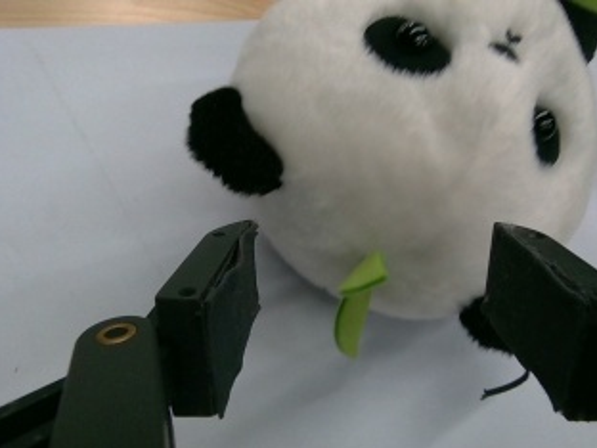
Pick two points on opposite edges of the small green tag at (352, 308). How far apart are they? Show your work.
Actual size ≈ 3.4 cm
Edges: (338, 346), (374, 253)
Size in the image = √((374 − 338)² + (346 − 253)²) = 100 px
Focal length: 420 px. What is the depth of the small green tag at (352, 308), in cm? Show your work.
Depth = focal length × actual size / size in the image = 420 × 3.4 / 100 = 14.3 cm
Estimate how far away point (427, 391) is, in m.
0.167
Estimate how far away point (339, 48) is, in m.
0.125
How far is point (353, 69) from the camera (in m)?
0.124
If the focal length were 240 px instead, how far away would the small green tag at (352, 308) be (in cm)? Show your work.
Depth = focal length × actual size / size in the image = 240 × 3.4 / 100 = 8.2 cm
